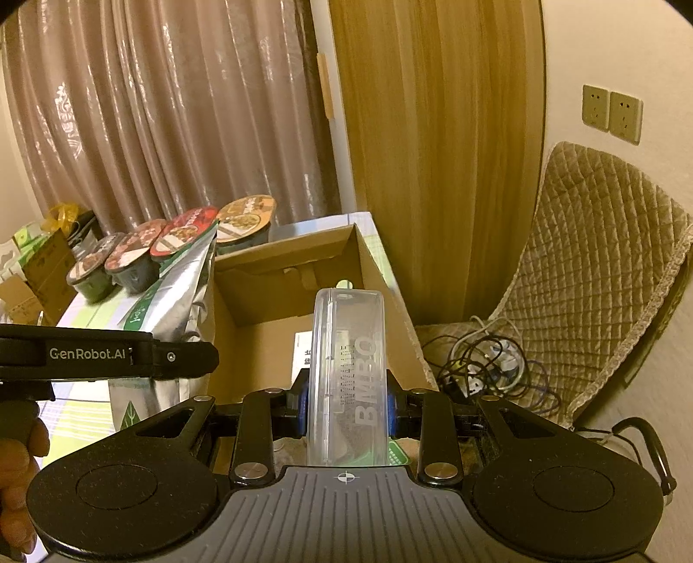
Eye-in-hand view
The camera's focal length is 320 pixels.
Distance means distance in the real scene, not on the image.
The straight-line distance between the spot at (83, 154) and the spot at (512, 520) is 72 inches.
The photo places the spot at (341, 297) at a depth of 5 inches.
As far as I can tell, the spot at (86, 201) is 48 inches from the camera.
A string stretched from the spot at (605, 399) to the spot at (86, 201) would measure 83 inches.
